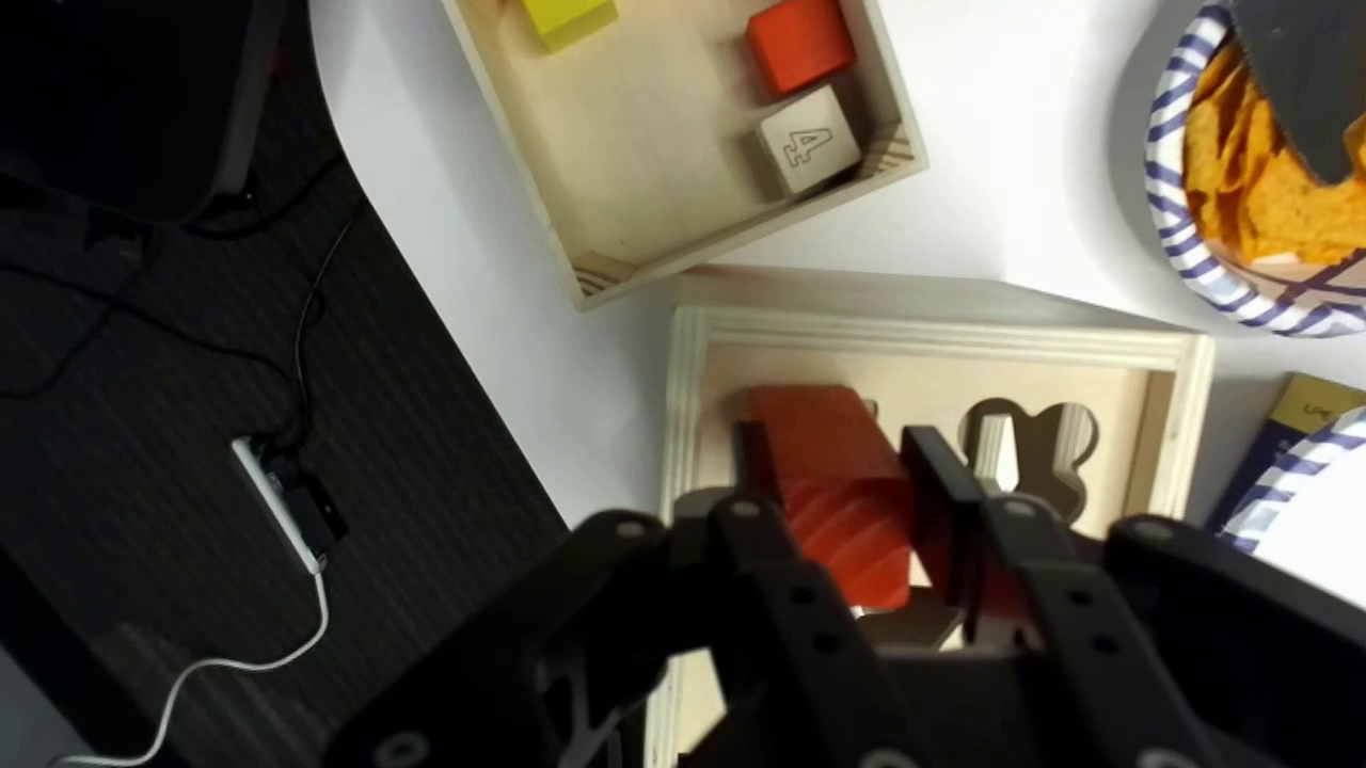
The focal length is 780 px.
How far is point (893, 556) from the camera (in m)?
0.155
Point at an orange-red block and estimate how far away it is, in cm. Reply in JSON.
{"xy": [838, 438], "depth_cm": 17.3}
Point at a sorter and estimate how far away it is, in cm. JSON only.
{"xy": [939, 339], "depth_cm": 20.2}
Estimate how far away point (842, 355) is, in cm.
20.7
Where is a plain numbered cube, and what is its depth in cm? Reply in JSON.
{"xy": [809, 141], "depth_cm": 29.3}
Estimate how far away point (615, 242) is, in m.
0.332
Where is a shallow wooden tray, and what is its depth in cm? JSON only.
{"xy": [651, 272], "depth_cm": 27.7}
